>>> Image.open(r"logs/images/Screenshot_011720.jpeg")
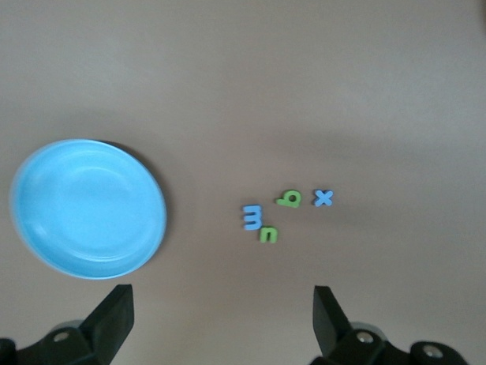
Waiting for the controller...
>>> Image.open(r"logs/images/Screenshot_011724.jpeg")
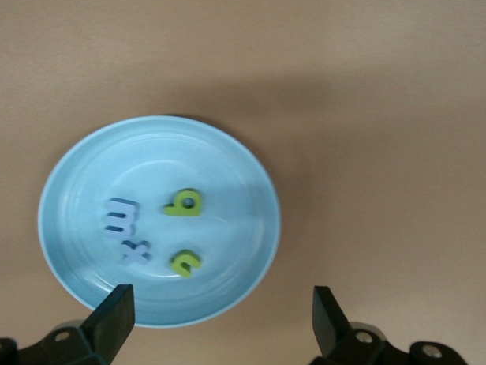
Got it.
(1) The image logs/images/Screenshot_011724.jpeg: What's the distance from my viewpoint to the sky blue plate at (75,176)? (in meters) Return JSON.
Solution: {"answer_m": 0.25}
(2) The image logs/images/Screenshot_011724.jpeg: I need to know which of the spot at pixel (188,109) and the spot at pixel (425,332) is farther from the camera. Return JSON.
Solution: {"answer": "spot at pixel (425,332)"}
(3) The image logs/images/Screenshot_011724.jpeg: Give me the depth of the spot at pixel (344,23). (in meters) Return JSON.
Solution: {"answer_m": 0.26}
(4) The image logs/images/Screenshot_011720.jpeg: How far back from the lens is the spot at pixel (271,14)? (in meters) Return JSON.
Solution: {"answer_m": 0.38}
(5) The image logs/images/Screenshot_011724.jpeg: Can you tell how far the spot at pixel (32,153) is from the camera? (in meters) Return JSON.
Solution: {"answer_m": 0.25}
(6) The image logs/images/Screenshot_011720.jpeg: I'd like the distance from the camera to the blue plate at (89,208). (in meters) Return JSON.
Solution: {"answer_m": 0.43}
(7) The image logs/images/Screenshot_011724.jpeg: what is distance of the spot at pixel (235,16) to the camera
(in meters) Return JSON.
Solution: {"answer_m": 0.24}
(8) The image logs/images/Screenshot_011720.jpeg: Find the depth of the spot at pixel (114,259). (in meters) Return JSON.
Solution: {"answer_m": 0.44}
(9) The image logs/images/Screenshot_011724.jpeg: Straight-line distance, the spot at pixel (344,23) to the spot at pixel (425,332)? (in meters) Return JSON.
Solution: {"answer_m": 0.38}
